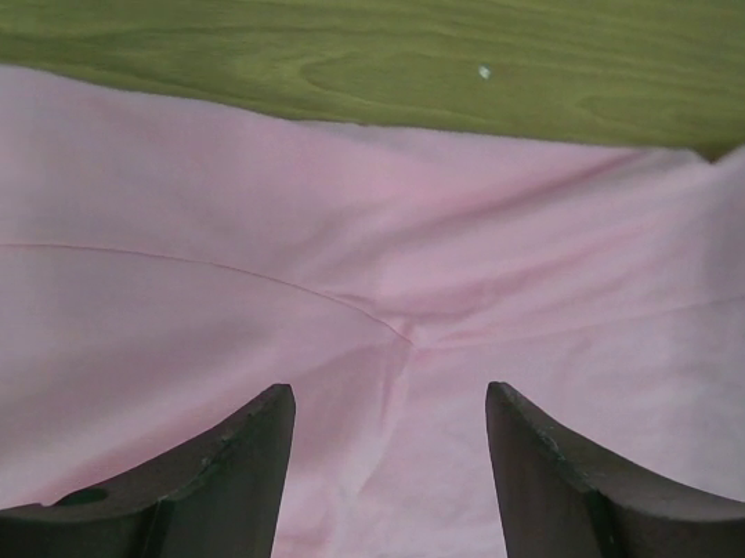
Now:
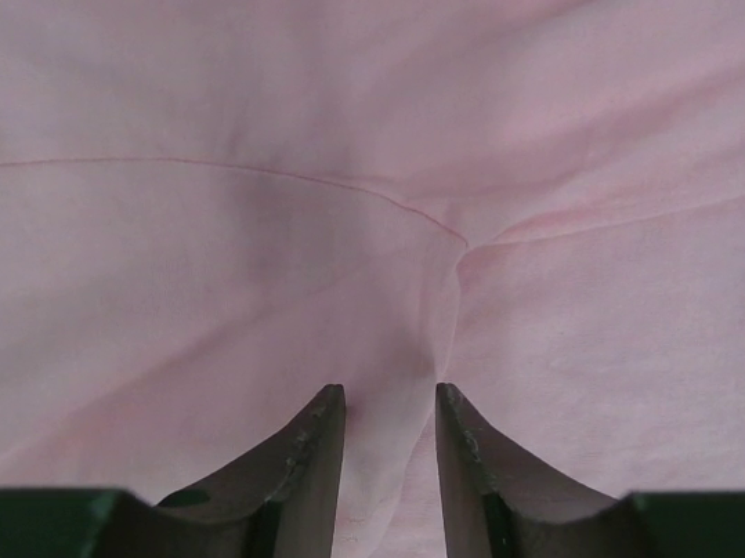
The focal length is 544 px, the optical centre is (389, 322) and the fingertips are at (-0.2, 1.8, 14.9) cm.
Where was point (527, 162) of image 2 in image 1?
[450, 299]
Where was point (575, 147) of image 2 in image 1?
[474, 294]
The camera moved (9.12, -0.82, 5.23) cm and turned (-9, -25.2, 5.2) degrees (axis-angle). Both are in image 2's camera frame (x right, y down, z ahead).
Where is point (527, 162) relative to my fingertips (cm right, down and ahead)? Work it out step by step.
Same point in image 1: (450, 299)
Lens distortion: small
With the camera's turn undone = (450, 299) rotated by (9, 25.2, -5.2) degrees = (721, 180)
Shift in x = 721 − 527 = 194 px
Pixels from centre = 721 − 389 = 332 px
Depth = (focal length × move right − pixels from centre × move ahead) / shift = (544 × 9.12 − 332 × 5.23) / 194 = (4961.28 − 1736.36) / 194 = 3224.92 / 194 = 16.6 cm
Right of the camera = (x − centre x) × depth / focal length = (527 − 389) × 16.6 / 544 = 4.2 cm
Down from the camera = (y − centre y) × depth / focal length = (162 − 322) × 16.6 / 544 = -4.9 cm
Offset = (right, down, depth) − fingertips = (4.2, -4.9, 16.6) − (-0.2, 1.8, 14.9) = (4.4, -6.7, 1.7) cm
Between the fingers? no
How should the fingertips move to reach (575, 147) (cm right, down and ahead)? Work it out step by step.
Same point in image 1: (474, 294)
Lens distortion: small
With the camera's turn undone = (474, 294) rotated by (9, 25.2, -5.2) degrees = (755, 169)
Shift in x = 755 − 575 = 180 px
Pixels from centre = 755 − 389 = 366 px
Depth = (focal length × move right − pixels from centre × move ahead) / shift = (544 × 9.12 − 366 × 5.23) / 180 = (4961.28 − 1914.18) / 180 = 3047.1 / 180 = 16.9 cm
Right of the camera = (x − centre x) × depth / focal length = (575 − 389) × 16.9 / 544 = 5.8 cm
Down from the camera = (y − centre y) × depth / focal length = (147 − 322) × 16.9 / 544 = -5.4 cm
Offset = (right, down, depth) − fingertips = (5.8, -5.4, 16.9) − (-0.2, 1.8, 14.9) = (6.0, -7.2, 2.0) cm
Between the fingers? no
